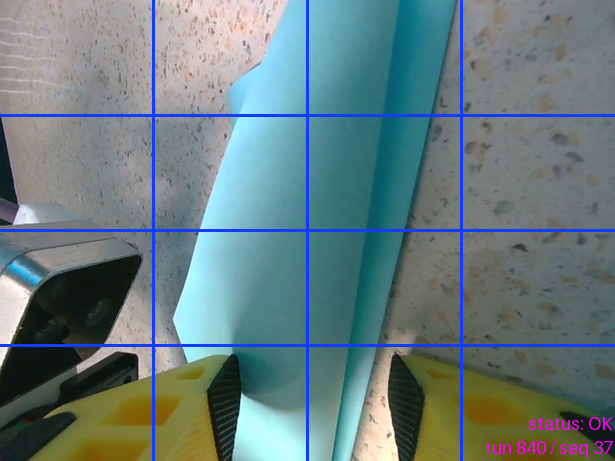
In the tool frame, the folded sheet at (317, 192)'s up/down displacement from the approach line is 4 centimetres up.
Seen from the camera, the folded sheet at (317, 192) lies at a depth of 9 centimetres.
